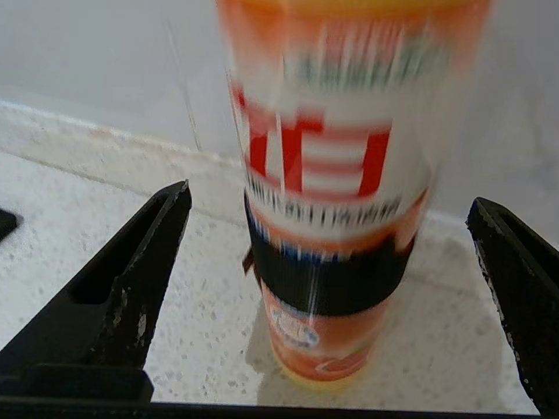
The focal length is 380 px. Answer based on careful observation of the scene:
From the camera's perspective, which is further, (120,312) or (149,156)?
(149,156)

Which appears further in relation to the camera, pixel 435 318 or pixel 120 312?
pixel 435 318

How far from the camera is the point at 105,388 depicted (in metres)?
0.058

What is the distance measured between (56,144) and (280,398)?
258mm

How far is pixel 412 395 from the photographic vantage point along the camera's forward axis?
192mm

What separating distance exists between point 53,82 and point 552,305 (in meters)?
0.327

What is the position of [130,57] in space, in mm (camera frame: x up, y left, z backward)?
(98, 96, -248)

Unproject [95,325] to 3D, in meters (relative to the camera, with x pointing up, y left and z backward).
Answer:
(-0.021, 0.034, -0.071)

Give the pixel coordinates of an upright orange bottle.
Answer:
[328, 145]

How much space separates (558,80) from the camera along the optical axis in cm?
16.9

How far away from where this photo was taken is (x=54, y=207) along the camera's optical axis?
0.967 feet

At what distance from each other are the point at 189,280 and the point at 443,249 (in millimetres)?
167

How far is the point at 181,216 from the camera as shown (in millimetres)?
114

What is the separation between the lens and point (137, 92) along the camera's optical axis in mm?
264

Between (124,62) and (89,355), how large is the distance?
233 mm

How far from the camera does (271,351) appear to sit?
214 millimetres

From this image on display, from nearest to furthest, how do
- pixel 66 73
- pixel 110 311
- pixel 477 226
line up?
pixel 110 311, pixel 477 226, pixel 66 73

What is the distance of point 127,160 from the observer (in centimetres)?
29.3
